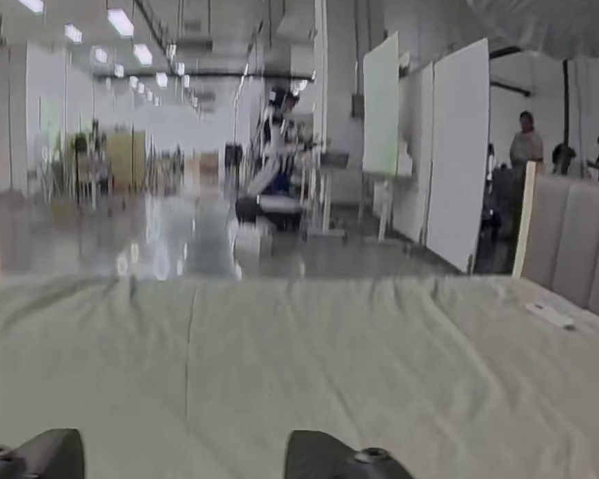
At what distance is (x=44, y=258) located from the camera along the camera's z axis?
2.901 meters

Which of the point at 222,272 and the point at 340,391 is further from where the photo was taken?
the point at 222,272

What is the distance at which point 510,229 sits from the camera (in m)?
4.778

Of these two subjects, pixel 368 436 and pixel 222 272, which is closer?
pixel 368 436

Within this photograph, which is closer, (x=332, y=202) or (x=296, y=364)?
(x=296, y=364)

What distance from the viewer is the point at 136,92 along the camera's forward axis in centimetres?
689.6

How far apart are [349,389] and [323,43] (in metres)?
6.251

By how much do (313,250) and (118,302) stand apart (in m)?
2.863

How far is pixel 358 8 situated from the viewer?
5782 millimetres

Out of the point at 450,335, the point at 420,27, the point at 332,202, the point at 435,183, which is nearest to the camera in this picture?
the point at 450,335

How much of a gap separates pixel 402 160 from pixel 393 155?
0.348 feet

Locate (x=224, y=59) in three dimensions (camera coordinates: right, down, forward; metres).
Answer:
(-1.346, -3.675, 7.401)

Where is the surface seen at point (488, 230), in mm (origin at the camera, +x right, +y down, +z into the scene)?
(2665, -150, 5224)

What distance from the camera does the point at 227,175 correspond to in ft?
22.814

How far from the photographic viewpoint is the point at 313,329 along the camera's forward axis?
2.544 feet

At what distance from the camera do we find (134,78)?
6817 millimetres

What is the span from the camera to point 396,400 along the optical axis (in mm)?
551

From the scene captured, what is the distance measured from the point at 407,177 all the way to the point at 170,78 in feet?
16.863

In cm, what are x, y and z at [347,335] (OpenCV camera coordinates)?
(9.9, 18.4, 76.0)

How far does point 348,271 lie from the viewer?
3.038 metres

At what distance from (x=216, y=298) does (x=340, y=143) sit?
17.633 ft

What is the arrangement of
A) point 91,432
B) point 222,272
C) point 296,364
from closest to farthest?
1. point 91,432
2. point 296,364
3. point 222,272

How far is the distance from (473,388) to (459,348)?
0.148 m
